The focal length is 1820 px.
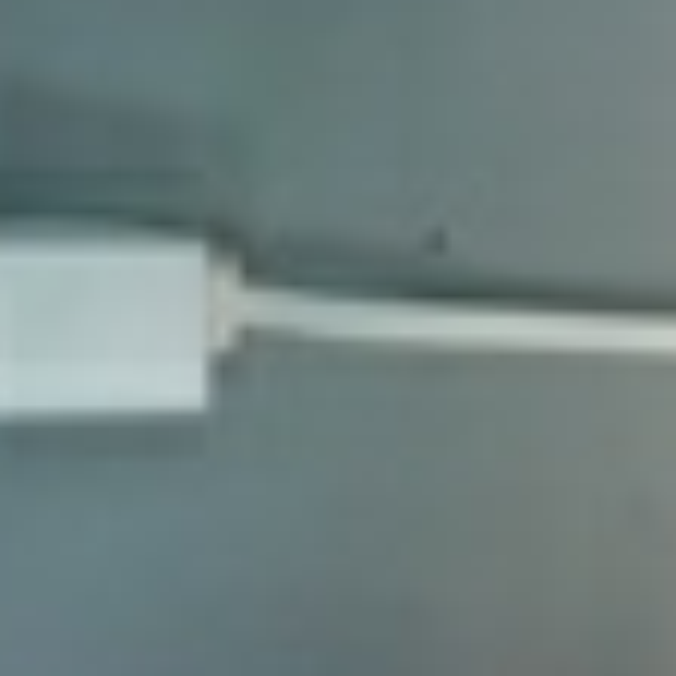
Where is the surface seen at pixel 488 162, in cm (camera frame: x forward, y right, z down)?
(30.9, 2.5, -2.9)

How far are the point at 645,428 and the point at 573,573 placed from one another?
3.2cm

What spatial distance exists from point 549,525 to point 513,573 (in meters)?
0.01

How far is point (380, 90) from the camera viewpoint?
30.6 cm

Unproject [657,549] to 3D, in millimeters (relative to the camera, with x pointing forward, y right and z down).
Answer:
(336, 60, 39)

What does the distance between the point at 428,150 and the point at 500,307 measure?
3.0 cm

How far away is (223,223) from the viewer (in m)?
0.32

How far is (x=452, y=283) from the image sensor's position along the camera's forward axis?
317 mm

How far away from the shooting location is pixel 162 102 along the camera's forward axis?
0.31m

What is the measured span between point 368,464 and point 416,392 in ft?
0.06

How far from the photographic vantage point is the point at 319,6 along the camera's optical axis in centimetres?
30.1

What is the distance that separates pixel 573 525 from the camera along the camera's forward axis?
0.34 meters

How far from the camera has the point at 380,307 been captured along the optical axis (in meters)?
0.31

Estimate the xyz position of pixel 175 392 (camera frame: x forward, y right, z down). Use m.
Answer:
(0.304, -0.027, 0.009)

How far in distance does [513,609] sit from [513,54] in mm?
106

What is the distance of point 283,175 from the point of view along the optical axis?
312 millimetres

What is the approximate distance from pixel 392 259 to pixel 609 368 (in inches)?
1.72

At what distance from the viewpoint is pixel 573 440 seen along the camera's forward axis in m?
0.33
